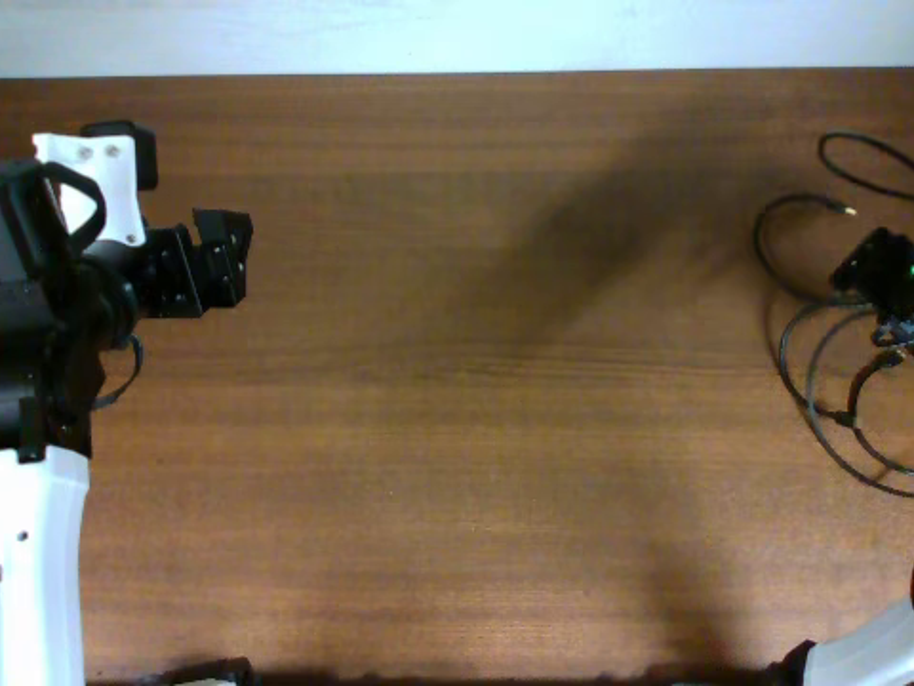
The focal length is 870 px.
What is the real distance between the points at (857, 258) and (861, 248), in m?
0.010
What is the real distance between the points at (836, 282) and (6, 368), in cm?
69.4
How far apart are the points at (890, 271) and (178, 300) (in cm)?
61.2
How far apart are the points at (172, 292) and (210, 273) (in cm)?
2.8
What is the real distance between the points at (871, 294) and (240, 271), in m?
0.552
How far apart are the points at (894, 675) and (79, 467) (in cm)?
51.8
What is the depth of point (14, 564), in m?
0.407
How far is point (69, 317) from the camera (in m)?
0.502
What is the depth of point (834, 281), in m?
0.812
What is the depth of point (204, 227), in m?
0.586
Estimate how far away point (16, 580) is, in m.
0.405
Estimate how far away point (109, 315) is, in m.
0.530
